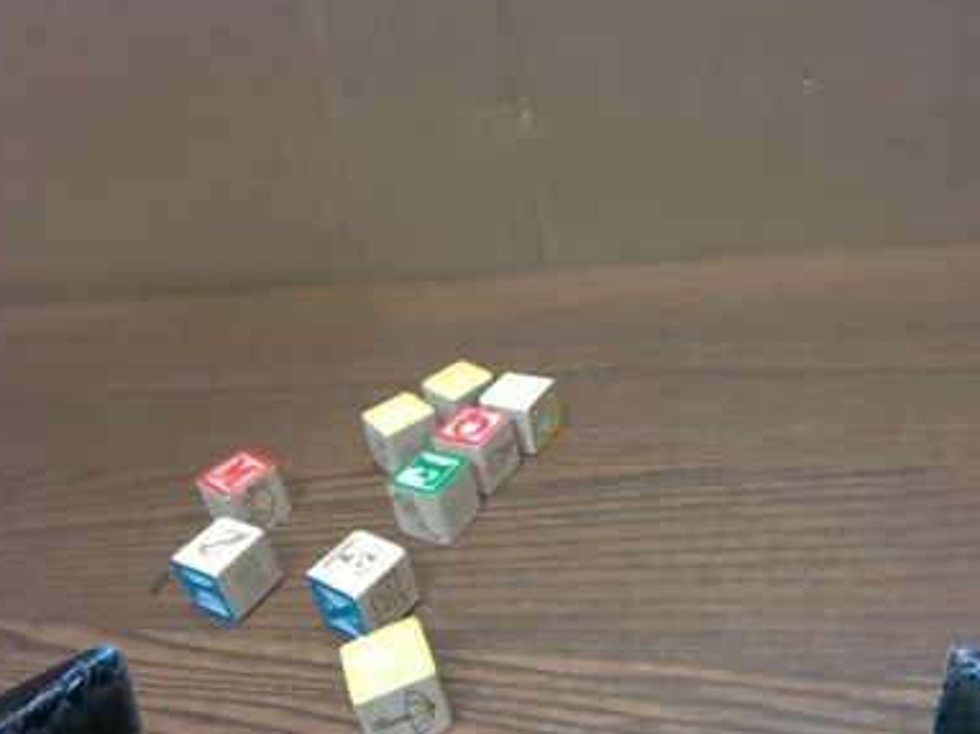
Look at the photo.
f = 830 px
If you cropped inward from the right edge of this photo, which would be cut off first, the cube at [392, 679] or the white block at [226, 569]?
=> the cube
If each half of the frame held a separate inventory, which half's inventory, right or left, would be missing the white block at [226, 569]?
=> right
